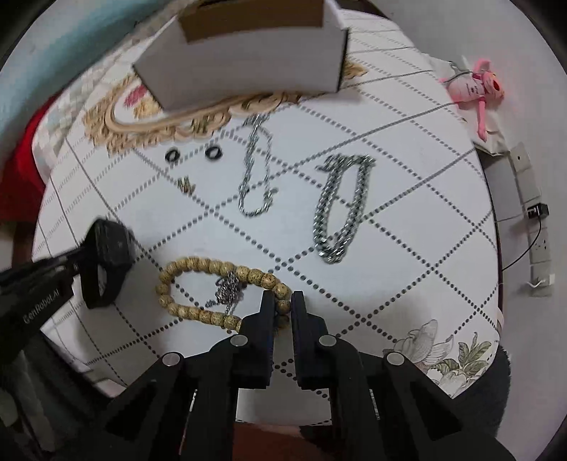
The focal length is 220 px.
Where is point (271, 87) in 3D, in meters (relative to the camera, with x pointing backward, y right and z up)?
(-0.167, -0.010, 0.128)

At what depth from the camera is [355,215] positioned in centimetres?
14.1

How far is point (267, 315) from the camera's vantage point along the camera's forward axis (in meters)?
0.091

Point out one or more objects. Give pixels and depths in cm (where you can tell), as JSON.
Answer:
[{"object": "small silver chain charm", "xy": [227, 288]}, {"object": "thick silver chain", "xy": [341, 205]}, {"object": "pink plush toy", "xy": [474, 84]}, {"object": "small gold earring", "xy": [186, 184], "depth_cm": 15.5}, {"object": "thin silver chain", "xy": [255, 170]}, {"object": "tan bead bracelet", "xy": [198, 281]}]

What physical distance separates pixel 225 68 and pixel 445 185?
0.204 meters

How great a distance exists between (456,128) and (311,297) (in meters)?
0.221

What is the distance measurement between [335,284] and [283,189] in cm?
7.2

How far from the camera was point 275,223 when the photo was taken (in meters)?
0.143

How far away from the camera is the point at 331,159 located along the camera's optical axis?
15.2 centimetres

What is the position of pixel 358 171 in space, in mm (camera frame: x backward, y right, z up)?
(-149, 54, 43)

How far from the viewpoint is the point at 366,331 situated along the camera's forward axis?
0.404 ft

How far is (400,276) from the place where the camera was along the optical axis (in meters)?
0.130

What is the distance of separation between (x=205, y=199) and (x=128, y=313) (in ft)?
0.362

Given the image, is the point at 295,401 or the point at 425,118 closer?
the point at 295,401

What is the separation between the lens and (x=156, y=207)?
0.153m

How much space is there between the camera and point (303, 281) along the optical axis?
133 millimetres

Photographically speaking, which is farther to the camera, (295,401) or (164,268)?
(164,268)

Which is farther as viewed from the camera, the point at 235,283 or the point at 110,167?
the point at 110,167
